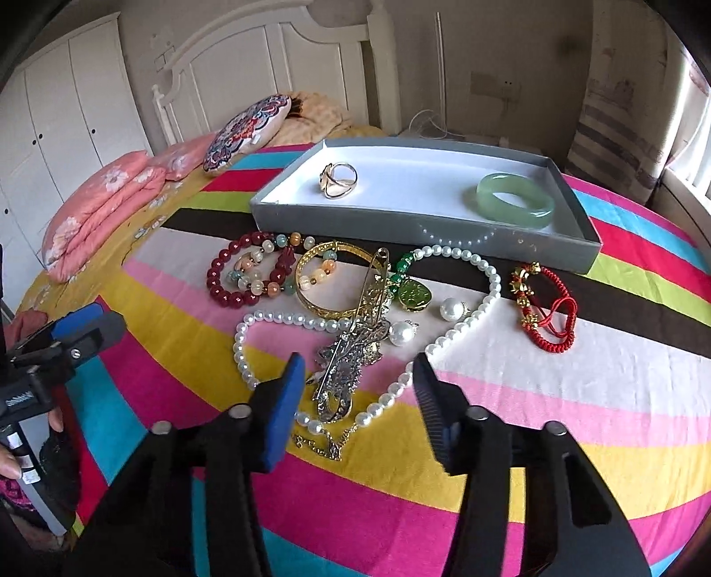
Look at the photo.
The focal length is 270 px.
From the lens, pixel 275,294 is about 18 cm away.
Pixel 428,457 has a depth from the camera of 11 cm.
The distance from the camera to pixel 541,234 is 15 cm.
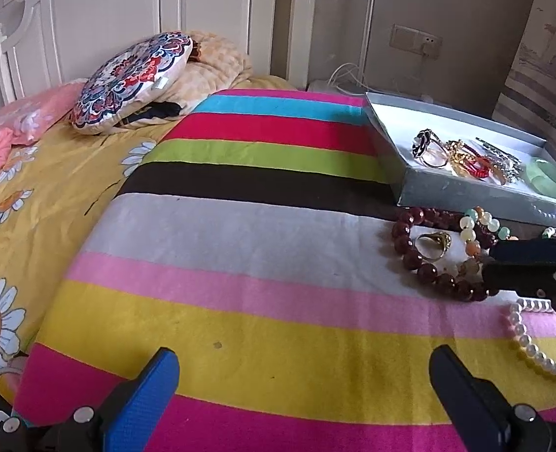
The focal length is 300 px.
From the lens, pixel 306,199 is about 21 cm away.
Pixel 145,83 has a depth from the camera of 59 cm.
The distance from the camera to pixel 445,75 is 87 cm.
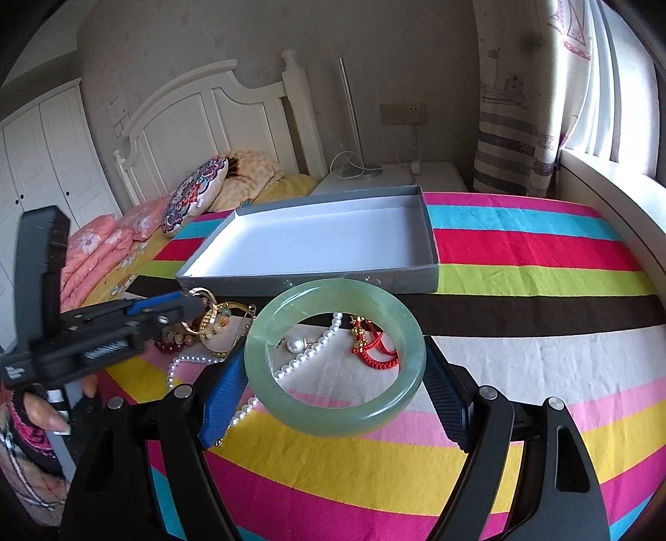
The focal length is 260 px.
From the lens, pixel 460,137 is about 81 cm away.
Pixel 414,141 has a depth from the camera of 88 cm.
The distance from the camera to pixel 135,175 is 132 cm.
